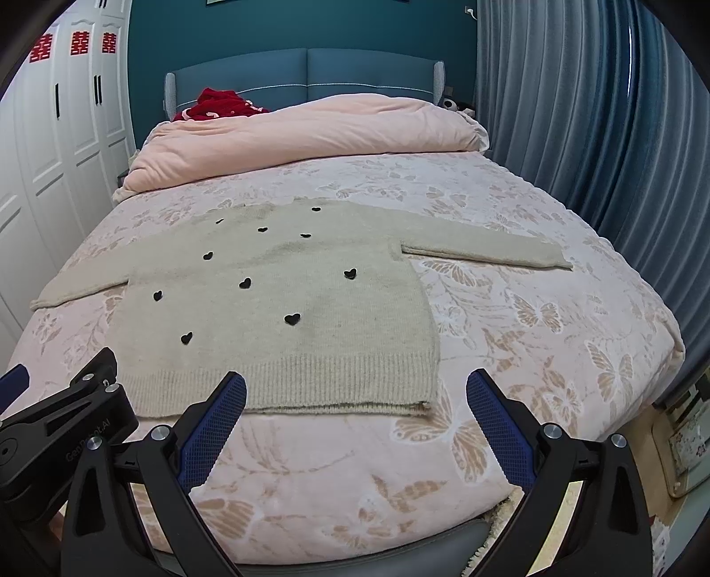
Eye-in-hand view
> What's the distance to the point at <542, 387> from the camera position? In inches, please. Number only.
11.1
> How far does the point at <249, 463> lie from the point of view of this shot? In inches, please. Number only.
8.6
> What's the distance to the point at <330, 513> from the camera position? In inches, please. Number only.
7.7
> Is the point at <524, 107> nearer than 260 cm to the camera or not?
Yes
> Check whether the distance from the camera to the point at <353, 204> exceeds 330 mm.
Yes
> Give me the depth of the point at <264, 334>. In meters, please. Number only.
0.330
